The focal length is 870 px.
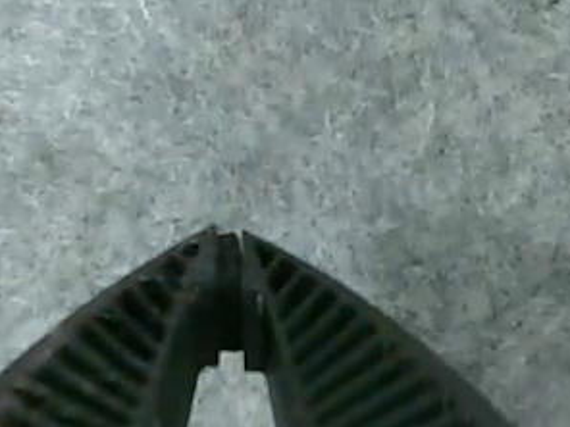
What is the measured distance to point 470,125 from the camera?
15.4cm

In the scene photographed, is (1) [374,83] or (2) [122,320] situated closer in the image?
(2) [122,320]

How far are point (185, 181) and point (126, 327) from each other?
48 mm

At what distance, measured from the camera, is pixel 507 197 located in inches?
6.10

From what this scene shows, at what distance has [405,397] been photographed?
10.0 cm

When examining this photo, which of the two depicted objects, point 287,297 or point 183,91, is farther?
point 183,91

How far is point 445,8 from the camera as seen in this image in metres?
0.15

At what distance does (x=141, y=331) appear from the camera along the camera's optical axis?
11.1 cm

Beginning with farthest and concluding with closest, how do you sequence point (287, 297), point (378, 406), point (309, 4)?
point (309, 4) → point (287, 297) → point (378, 406)

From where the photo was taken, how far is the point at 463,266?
0.511 ft

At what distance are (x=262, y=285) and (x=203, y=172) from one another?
38 mm

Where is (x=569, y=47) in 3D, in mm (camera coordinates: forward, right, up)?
(153, 51, 30)

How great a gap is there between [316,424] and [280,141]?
6.7cm

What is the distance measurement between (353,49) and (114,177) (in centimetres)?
4.8

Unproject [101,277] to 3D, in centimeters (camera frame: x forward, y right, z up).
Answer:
(15.6, -3.2, -1.1)

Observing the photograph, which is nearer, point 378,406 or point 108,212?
point 378,406

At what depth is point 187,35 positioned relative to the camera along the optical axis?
153mm

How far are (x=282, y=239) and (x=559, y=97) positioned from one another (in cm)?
5.5

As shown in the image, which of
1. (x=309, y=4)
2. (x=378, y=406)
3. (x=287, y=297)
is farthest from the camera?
(x=309, y=4)

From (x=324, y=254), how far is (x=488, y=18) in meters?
0.05

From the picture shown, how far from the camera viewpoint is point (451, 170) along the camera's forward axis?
15.5cm

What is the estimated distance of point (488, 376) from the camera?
0.515ft

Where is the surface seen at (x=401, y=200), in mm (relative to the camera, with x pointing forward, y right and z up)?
(155, 21, 2)
